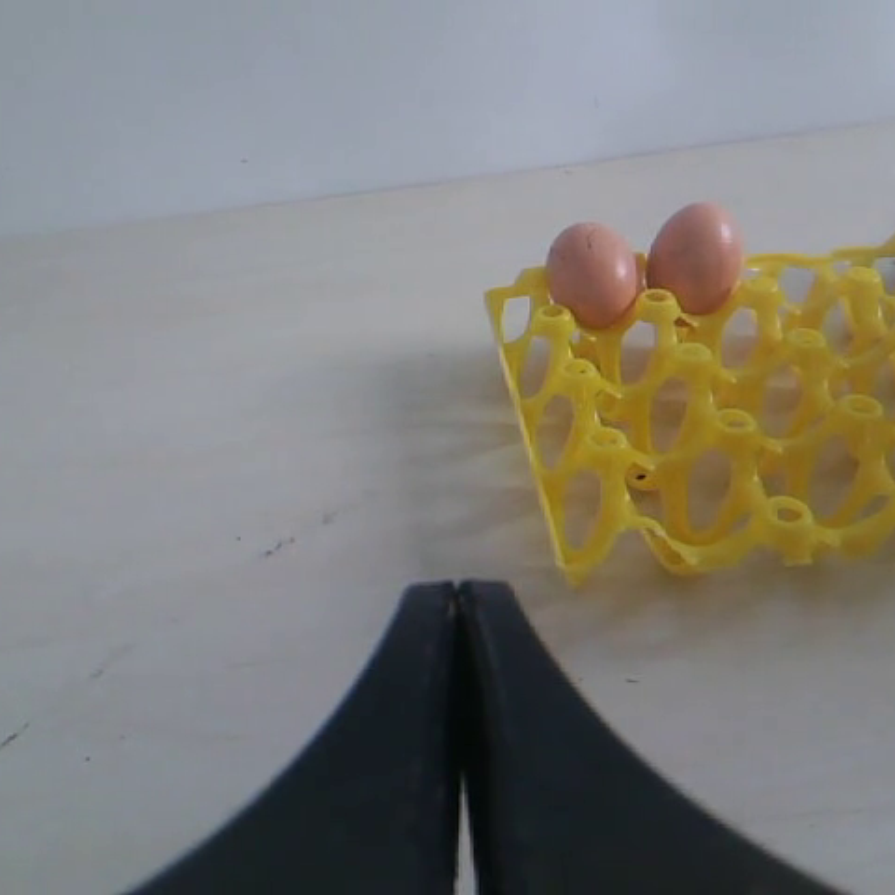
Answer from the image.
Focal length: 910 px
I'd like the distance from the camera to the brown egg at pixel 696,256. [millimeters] roughly 414 millimeters
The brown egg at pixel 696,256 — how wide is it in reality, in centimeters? roughly 4 centimeters
